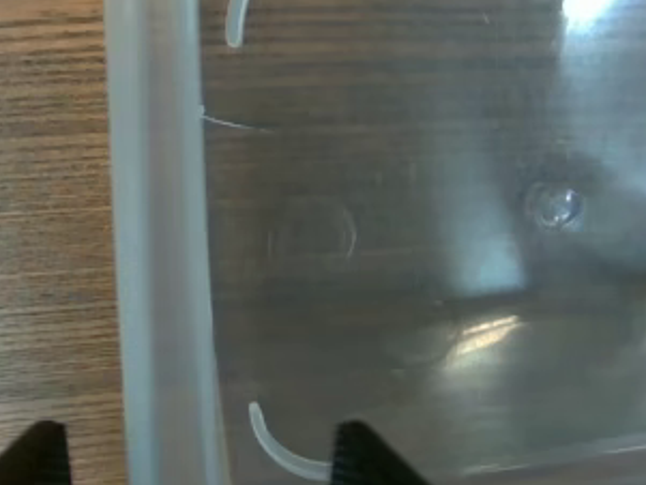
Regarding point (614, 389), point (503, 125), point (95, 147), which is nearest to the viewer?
point (95, 147)

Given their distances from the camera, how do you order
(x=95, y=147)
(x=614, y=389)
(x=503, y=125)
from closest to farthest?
(x=95, y=147), (x=503, y=125), (x=614, y=389)

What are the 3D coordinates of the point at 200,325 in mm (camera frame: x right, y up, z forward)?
(-30, -20, 166)

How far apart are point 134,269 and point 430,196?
7.0cm

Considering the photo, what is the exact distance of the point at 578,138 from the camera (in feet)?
0.564

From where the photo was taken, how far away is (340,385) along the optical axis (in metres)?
0.185

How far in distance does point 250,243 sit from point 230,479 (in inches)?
2.76

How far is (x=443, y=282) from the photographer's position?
0.588ft

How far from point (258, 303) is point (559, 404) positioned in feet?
0.308

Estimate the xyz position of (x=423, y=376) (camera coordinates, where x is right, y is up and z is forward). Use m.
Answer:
(0.025, -0.035, 0.191)

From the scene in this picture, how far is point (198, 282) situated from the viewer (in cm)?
16.1

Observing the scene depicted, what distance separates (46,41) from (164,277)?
0.192 ft

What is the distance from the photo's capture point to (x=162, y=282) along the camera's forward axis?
158mm

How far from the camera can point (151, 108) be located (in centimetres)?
14.0

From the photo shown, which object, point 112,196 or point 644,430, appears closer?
point 112,196

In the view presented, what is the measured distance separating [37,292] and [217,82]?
2.46 inches

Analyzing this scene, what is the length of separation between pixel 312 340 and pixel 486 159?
0.060m

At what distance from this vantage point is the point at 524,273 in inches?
7.27

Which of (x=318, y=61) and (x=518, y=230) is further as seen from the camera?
(x=518, y=230)

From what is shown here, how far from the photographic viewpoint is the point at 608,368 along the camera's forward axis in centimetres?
20.6

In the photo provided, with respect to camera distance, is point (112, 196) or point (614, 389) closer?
point (112, 196)

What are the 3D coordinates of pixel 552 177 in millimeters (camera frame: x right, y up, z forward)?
(53, 16, 175)

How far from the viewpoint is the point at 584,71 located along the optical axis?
0.165 meters
